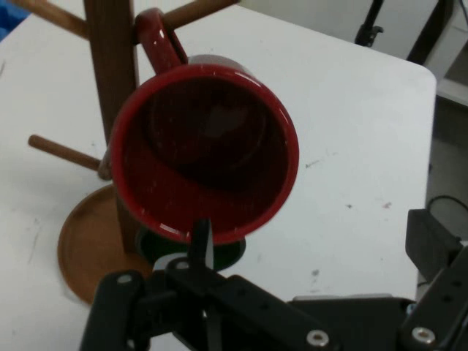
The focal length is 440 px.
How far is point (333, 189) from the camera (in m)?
0.527
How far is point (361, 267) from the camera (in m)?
0.472
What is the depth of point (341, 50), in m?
0.688
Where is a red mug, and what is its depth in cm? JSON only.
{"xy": [203, 142], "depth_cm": 30.1}
